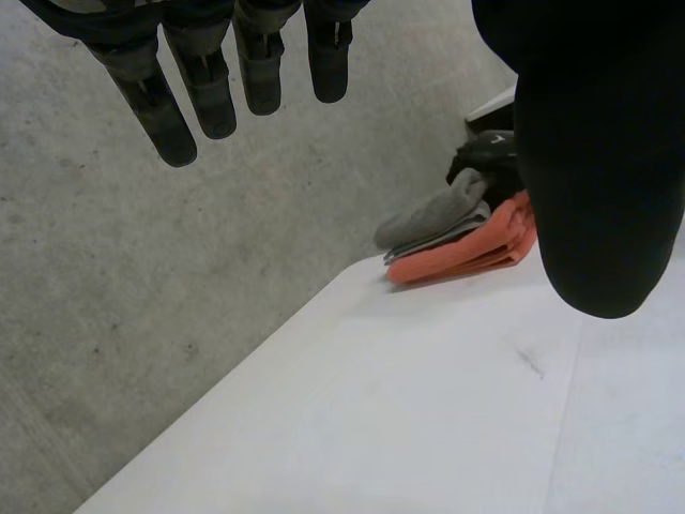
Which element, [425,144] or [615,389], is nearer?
[615,389]

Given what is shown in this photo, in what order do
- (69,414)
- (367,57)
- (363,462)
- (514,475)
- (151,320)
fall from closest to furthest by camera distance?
(514,475)
(363,462)
(69,414)
(151,320)
(367,57)

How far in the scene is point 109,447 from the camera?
56.5 cm

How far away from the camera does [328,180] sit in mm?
1000

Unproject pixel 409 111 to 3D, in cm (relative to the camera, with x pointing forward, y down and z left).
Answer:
(135.5, -48.1, -21.2)

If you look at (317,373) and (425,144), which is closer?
(317,373)

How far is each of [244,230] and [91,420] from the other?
0.391m

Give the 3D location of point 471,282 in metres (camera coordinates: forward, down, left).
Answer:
(0.574, 0.029, -0.175)

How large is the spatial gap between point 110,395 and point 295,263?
1.357 feet

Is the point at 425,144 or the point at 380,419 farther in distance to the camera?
the point at 425,144

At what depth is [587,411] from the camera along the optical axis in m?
0.293

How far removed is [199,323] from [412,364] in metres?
0.394

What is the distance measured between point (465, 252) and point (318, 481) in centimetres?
35.0

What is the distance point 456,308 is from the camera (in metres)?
0.523

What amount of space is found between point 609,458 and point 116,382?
587mm

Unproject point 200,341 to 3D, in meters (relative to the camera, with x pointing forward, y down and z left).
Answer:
(0.690, 0.132, 0.235)

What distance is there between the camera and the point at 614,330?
1.162ft

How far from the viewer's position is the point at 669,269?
1.287 ft

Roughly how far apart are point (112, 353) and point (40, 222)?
203 mm

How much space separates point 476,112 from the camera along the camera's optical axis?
1.700 m

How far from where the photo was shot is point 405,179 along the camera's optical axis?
49.41 inches

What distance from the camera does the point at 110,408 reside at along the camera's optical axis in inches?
22.64

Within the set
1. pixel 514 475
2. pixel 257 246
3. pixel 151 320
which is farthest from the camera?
pixel 257 246
